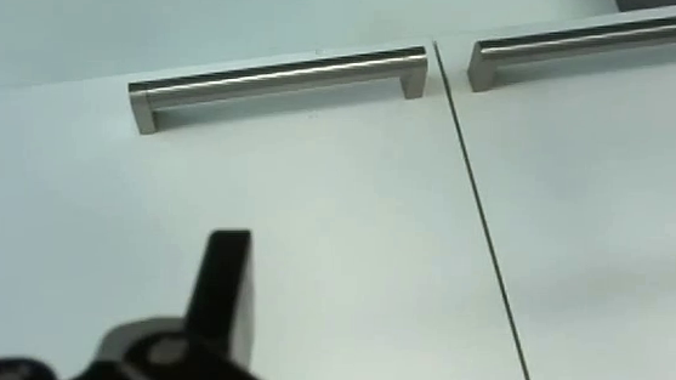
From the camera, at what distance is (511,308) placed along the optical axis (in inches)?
18.82

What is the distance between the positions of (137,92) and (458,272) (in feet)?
0.696

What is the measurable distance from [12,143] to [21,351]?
13.1 cm

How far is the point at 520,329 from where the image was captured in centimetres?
47.3

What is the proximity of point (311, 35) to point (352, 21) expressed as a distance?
0.050 m

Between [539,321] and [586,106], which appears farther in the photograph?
[586,106]

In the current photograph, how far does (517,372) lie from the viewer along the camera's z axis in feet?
1.515

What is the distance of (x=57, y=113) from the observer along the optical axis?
0.541 m

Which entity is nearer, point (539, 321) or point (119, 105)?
point (539, 321)

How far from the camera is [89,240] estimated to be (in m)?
0.501

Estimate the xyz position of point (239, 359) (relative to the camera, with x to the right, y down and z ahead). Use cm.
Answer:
(-1.5, 2.6, 13.8)

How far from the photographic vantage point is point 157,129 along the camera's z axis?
1.771 ft

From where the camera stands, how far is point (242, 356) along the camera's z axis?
0.453 feet

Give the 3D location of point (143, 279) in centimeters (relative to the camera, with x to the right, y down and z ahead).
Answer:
(-10.7, 4.9, 49.0)

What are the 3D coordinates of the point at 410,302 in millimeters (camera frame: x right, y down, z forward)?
(39, 61, 481)

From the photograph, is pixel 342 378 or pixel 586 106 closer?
pixel 342 378

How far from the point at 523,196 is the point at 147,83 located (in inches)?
9.03

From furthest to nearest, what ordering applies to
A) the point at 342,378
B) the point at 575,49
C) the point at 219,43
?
the point at 219,43, the point at 575,49, the point at 342,378

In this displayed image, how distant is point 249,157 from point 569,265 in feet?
0.637

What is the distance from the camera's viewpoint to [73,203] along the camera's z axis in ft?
1.679

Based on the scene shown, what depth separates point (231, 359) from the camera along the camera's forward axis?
12.6 centimetres

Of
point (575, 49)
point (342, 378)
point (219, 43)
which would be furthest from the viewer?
point (219, 43)

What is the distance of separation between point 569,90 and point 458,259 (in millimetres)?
134
